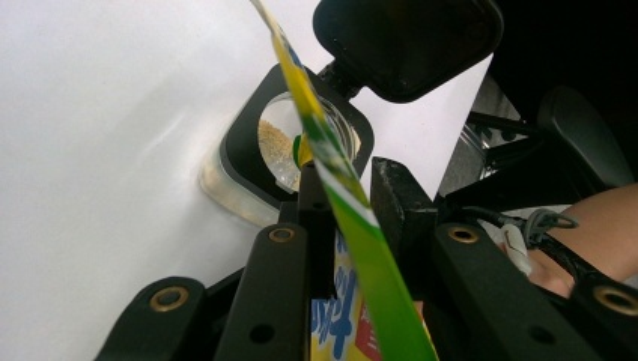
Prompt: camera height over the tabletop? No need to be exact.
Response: 229 millimetres

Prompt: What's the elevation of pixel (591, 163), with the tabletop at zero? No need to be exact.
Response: 72 millimetres

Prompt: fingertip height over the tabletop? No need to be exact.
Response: 137 millimetres

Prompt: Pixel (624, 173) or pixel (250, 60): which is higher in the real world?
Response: pixel (624, 173)

